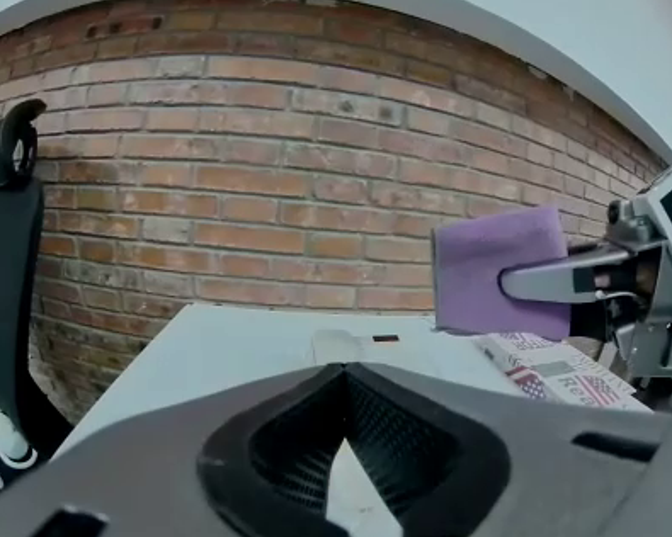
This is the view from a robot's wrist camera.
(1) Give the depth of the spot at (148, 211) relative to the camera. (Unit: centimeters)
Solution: About 46.8 cm from the camera.
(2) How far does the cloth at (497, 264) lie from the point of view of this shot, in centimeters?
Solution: The cloth at (497, 264) sits about 19.9 cm away.
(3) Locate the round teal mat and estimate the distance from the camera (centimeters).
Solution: I don't see any round teal mat in this image.
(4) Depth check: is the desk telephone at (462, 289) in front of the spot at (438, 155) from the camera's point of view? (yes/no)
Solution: The camera can't see the desk telephone from here.
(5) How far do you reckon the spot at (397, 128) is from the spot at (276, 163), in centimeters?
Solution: About 27.0 cm.
